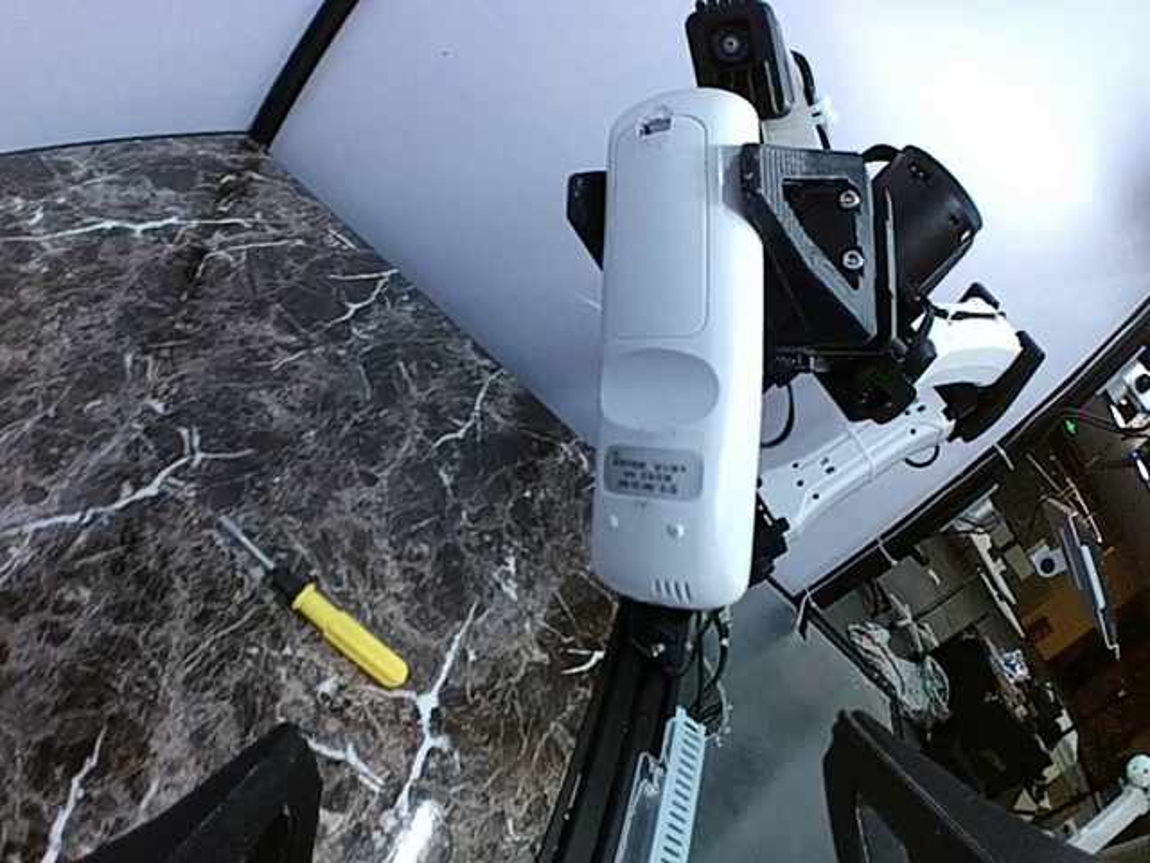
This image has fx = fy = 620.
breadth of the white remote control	42 mm
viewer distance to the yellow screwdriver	337 mm
